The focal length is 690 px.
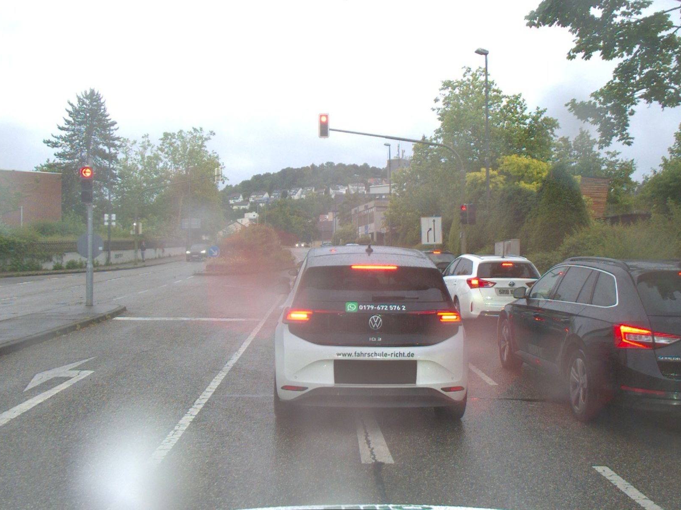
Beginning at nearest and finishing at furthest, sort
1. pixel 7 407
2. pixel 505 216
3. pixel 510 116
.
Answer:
1. pixel 7 407
2. pixel 505 216
3. pixel 510 116

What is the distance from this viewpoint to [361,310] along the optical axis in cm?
579

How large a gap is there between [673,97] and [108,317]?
13.2 metres

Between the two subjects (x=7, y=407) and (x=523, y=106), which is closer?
(x=7, y=407)

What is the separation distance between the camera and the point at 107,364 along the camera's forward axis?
30.0 feet

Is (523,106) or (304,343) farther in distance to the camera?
(523,106)

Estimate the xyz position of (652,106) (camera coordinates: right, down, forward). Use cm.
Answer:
(685, -311, 1504)

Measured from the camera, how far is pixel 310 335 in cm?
578

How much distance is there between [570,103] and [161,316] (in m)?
10.2

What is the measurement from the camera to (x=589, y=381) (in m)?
6.30

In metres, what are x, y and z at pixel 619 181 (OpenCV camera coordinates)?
(32.39, -8.10, 79.61)

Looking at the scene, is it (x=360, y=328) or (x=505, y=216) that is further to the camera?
(x=505, y=216)

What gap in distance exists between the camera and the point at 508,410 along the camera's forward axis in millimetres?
5843

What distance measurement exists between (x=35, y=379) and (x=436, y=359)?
4.95 metres

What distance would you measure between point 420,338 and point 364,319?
49 centimetres

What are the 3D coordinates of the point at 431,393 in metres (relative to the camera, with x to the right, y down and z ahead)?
(0.77, 1.13, 5.86)

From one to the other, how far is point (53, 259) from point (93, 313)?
3197cm

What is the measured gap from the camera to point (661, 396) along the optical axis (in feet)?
18.1

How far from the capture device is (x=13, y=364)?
906cm

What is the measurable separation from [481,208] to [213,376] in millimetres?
26334

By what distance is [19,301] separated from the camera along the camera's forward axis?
65.1 feet

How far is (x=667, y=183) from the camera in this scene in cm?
2330

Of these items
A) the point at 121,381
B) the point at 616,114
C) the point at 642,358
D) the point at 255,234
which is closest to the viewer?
the point at 642,358
